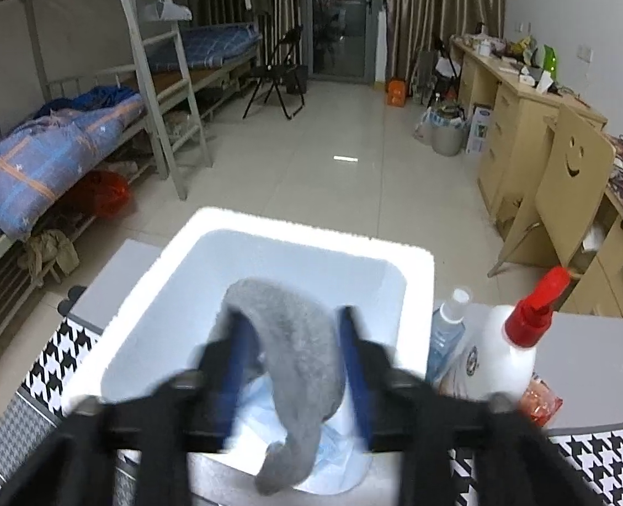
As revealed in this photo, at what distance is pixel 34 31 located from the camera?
131.2 centimetres

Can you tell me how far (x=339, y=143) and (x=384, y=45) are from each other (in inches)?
64.12

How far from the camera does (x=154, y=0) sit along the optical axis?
133.5 cm

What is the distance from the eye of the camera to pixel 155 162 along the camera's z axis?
191.4 centimetres

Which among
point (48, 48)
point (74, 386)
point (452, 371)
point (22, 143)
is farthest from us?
point (48, 48)

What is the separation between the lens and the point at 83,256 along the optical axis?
144.0 centimetres

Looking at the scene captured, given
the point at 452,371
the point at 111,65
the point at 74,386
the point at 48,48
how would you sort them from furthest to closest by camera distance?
the point at 111,65 > the point at 48,48 > the point at 452,371 > the point at 74,386

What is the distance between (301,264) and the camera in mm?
232

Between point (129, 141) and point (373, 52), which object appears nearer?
point (129, 141)

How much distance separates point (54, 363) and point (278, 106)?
9.661 feet

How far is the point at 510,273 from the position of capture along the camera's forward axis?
1.427 m

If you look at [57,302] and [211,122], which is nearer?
[57,302]

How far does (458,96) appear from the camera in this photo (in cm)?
239.6

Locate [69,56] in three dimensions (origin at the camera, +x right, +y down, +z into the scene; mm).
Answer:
(-1796, -1442, 1716)

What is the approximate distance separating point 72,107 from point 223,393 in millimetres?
2142

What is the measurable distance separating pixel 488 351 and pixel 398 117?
9.408ft

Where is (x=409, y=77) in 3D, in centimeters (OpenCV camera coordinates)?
(102.2, -175.3, 300.0)

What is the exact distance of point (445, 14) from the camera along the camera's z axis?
2517mm

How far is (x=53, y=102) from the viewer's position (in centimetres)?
156.3

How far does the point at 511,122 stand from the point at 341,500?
1.745m

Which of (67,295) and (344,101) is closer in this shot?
(67,295)

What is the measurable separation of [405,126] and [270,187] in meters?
1.400

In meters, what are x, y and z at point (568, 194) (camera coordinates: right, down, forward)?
(0.812, -0.164, 0.825)
